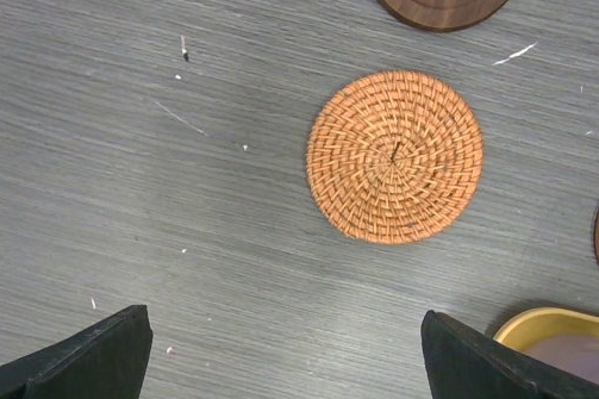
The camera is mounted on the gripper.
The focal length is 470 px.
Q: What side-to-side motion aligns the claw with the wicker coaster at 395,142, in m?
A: 0.060 meters right.
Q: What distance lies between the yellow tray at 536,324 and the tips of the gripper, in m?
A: 0.191 meters.
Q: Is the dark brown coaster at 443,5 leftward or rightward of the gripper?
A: Right.
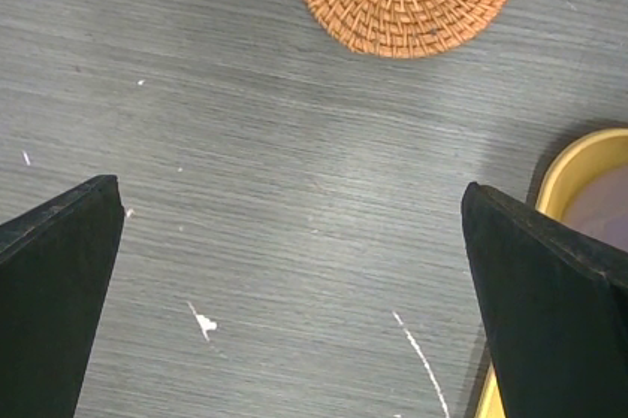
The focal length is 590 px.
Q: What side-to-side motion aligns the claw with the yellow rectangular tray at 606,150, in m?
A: 0.142 meters right.
